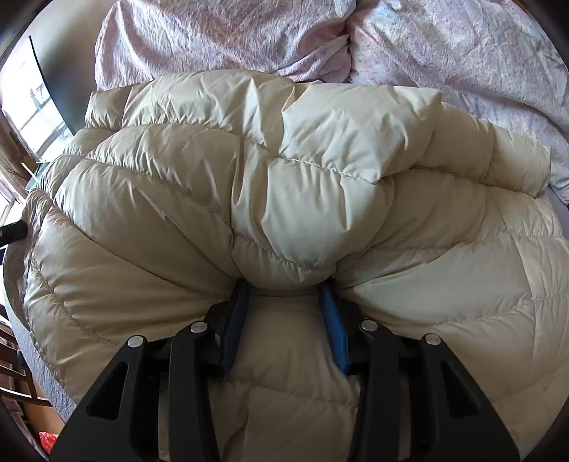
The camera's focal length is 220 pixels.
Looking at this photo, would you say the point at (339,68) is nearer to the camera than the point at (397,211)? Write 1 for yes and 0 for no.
0
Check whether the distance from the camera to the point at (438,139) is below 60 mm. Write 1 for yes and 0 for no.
0
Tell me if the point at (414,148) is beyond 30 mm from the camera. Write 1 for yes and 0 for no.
1
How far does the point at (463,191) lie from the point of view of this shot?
86 mm
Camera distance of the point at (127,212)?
83 mm
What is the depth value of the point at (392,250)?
90 mm
